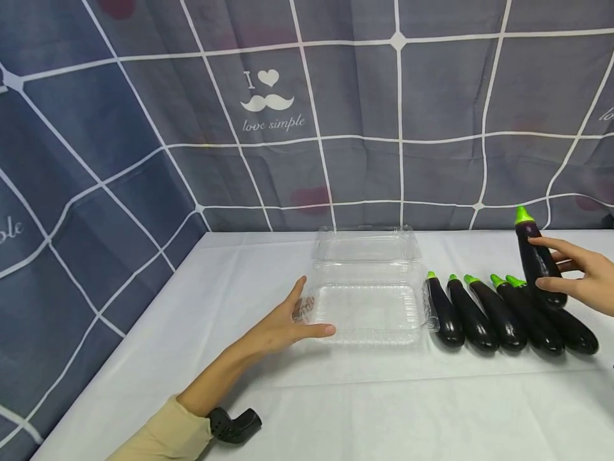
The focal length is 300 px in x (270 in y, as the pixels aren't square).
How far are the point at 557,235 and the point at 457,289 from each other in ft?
0.993

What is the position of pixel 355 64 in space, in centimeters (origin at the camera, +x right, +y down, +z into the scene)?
(7.5, -28.5, 45.0)

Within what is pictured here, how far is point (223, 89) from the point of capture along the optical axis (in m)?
0.530

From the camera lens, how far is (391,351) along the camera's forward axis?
0.428 meters

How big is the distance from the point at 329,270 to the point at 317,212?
169mm

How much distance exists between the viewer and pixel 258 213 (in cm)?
71.3

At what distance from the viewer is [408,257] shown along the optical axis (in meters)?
0.590

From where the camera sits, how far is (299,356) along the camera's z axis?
451mm

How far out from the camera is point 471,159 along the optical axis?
503mm

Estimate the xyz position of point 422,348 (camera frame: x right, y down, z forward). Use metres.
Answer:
(0.173, 0.196, 0.423)

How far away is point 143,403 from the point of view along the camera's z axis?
0.446 metres

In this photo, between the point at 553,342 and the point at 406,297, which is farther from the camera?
the point at 406,297

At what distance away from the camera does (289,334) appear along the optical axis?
0.393m

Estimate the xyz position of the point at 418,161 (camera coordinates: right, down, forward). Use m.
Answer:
(0.210, -0.145, 0.536)

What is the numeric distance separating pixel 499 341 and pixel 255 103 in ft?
1.883

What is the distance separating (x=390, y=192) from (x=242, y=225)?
0.367m

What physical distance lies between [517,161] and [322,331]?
49.9 cm

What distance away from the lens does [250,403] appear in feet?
1.333

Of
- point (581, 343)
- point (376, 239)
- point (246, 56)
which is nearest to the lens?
point (581, 343)

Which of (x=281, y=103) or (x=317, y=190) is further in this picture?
(x=317, y=190)

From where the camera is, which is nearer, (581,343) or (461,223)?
(581,343)

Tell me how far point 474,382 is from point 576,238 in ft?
1.390

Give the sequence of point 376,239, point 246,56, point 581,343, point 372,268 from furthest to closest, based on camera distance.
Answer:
point 376,239, point 372,268, point 246,56, point 581,343
